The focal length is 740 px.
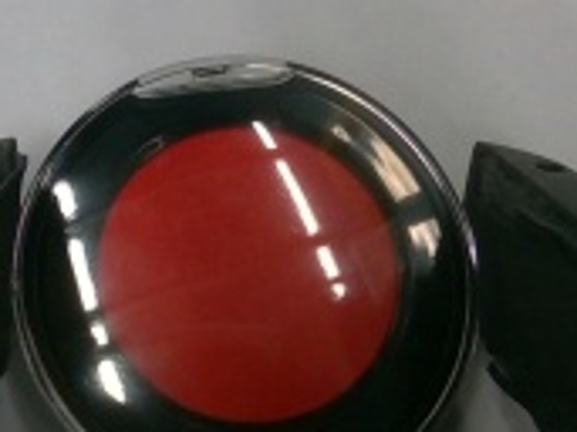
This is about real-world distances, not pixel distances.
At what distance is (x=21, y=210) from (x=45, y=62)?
0.037 metres

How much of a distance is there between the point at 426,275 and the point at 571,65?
2.21 inches

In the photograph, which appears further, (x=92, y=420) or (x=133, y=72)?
(x=133, y=72)

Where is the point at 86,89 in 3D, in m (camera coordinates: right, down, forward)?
(-0.032, -0.020, 0.112)

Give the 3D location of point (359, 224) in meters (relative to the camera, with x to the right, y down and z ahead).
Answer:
(0.008, 0.001, 0.090)

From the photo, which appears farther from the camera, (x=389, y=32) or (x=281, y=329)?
(x=389, y=32)

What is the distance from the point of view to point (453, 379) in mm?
86

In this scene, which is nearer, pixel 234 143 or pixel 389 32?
pixel 234 143

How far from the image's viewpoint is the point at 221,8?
0.393ft

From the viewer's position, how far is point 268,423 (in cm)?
8.1

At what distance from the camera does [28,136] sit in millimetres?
108

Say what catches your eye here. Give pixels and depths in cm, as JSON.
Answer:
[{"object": "round case", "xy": [241, 271], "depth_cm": 8.6}]

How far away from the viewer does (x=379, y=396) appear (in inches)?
3.30

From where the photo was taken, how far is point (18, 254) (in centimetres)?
8.3

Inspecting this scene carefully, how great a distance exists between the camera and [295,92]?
9.4cm

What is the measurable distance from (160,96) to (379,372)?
0.137 ft

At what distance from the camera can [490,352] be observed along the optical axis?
9.3cm
